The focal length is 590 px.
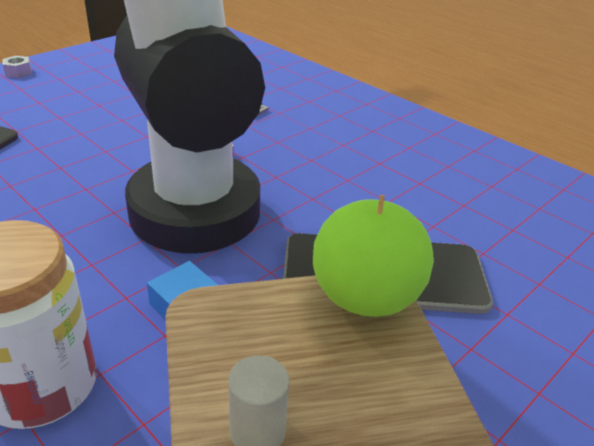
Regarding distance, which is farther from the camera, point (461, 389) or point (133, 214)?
point (133, 214)

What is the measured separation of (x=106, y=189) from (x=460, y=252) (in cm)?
33.1

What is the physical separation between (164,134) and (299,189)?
188mm

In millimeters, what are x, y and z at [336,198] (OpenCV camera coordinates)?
(38, -23, 568)

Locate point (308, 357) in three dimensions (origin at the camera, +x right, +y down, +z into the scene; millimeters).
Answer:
(6, 66, 292)

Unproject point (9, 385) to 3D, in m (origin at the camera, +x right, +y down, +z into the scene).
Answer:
(-0.159, 0.090, 0.320)

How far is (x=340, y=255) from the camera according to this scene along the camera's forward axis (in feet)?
0.94

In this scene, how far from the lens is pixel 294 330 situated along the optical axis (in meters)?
0.31

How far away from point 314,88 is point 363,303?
1.734 ft

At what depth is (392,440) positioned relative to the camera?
0.845ft

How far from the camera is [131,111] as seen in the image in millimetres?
694

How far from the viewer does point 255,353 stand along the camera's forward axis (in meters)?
0.29

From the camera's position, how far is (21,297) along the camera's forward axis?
294 mm

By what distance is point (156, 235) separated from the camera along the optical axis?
480mm

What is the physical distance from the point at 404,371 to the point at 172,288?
198mm

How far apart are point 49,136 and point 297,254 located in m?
0.33

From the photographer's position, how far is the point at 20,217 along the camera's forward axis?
1.698 ft

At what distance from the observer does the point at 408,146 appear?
65.9 centimetres

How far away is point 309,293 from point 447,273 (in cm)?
18.5
